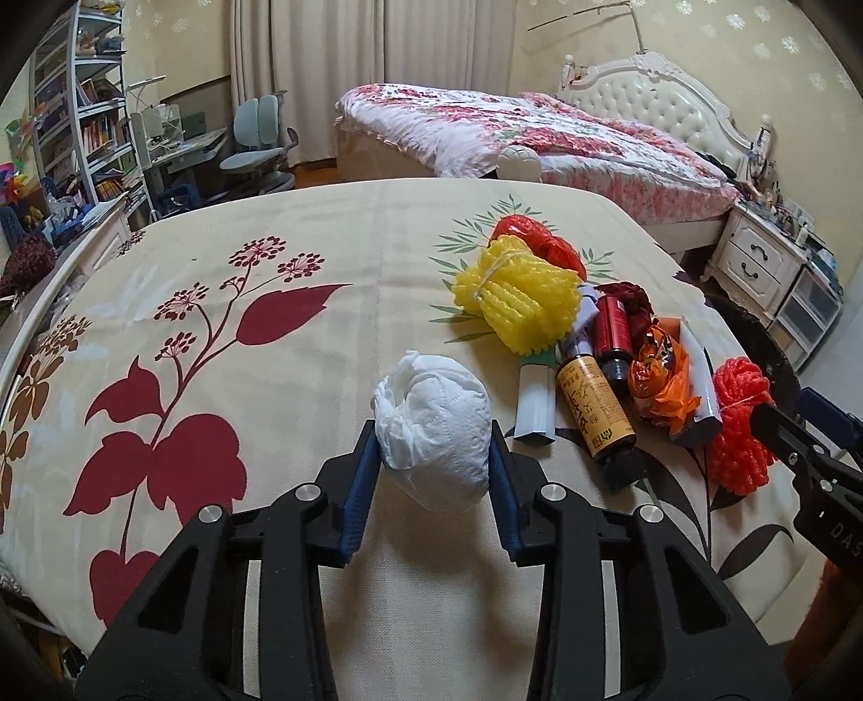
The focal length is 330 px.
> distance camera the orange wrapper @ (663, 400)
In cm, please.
13.0 centimetres
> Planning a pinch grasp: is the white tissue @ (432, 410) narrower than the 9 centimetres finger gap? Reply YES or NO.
YES
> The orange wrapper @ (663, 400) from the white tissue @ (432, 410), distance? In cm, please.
11.5 centimetres
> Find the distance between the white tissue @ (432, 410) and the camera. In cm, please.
10.0 centimetres
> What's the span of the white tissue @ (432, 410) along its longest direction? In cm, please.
5.2 centimetres
